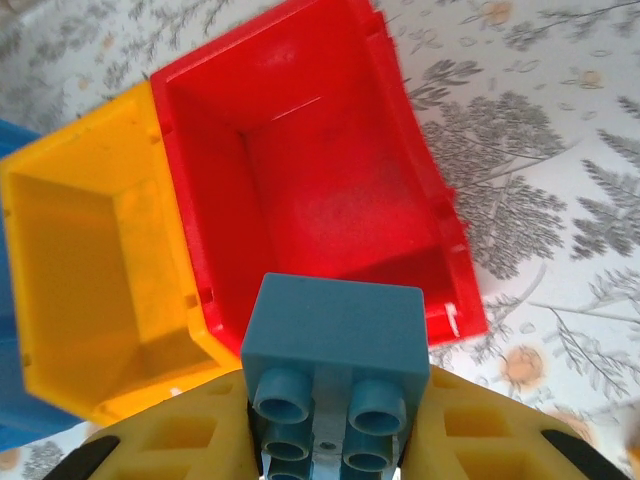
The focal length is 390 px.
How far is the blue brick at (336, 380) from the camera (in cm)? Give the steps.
Actual size: about 3.1 cm
Edges: (244, 371), (423, 389)
Size in the image = sqrt((423 - 244)^2 + (389 - 371)^2) = 180 px
Depth = focal length * actual size / size in the image = 390 * 3.1 / 180 = 6.7 cm
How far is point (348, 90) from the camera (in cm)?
25.1
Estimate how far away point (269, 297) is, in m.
0.074
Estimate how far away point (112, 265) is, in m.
0.279
